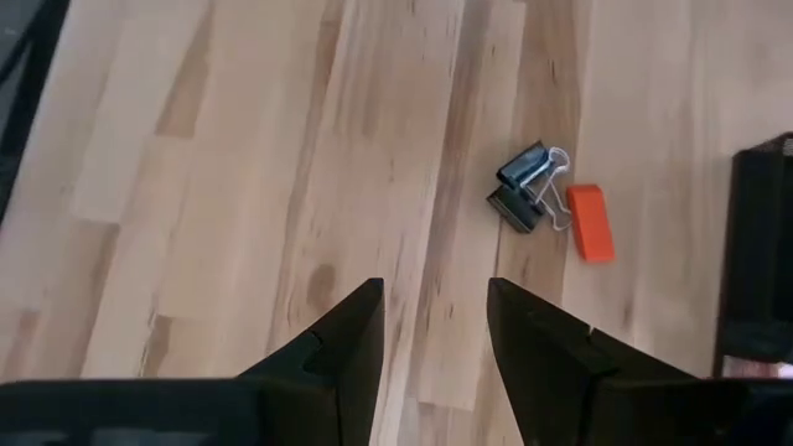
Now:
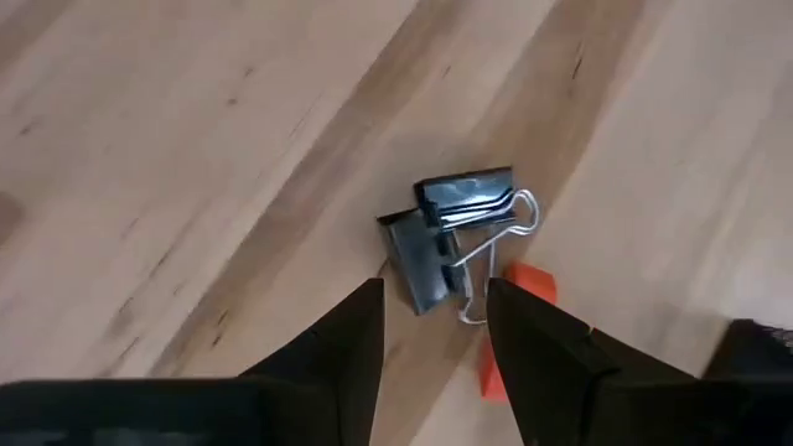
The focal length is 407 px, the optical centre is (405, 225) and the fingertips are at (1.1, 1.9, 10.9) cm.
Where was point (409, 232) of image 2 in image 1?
[505, 197]
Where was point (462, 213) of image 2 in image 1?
[527, 175]
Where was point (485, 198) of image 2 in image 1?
[534, 162]
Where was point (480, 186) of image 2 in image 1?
[529, 158]
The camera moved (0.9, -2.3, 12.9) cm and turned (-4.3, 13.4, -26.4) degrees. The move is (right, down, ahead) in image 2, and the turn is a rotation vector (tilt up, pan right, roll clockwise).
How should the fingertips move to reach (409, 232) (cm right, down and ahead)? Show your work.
Match in image 1: (505, 197)
Lens distortion: small
With the camera's turn undone = (505, 197) rotated by (4.3, -13.4, 26.4) degrees = (420, 193)
Parallax in y = 193 - 232 = -39 px
Pixels from centre = 193 - 225 = -32 px
Depth = (focal length · move down - pixels from centre · move ahead) / parallax = (407 · (-2.3) - (-32) · 12.9) / (-39) = (-936.1 - (-412.8)) / (-39) = -523.3 / (-39) = 13.4 cm
Right of the camera = (x - centre x) · depth / focal length = (409 - 405) · 13.4 / 407 = 0.1 cm
Down from the camera = (y - centre y) · depth / focal length = (232 - 225) · 13.4 / 407 = 0.2 cm
Offset = (right, down, depth) - fingertips = (0.1, 0.2, 13.4) - (1.1, 1.9, 10.9) = (-1.0, -1.7, 2.5) cm
Between the fingers? no
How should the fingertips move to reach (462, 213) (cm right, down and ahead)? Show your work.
Match in image 1: (527, 175)
Lens distortion: small
With the camera's turn undone = (527, 175) rotated by (4.3, -13.4, 26.4) degrees = (448, 184)
Parallax in y = 184 - 213 = -29 px
Pixels from centre = 184 - 225 = -41 px
Depth = (focal length · move down - pixels from centre · move ahead) / parallax = (407 · (-2.3) - (-41) · 12.9) / (-29) = (-936.1 - (-528.9)) / (-29) = -407.2 / (-29) = 14.0 cm
Right of the camera = (x - centre x) · depth / focal length = (462 - 405) · 14.0 / 407 = 2.0 cm
Down from the camera = (y - centre y) · depth / focal length = (213 - 225) · 14.0 / 407 = -0.4 cm
Offset = (right, down, depth) - fingertips = (2.0, -0.4, 14.0) - (1.1, 1.9, 10.9) = (0.9, -2.3, 3.1) cm
Between the fingers? no
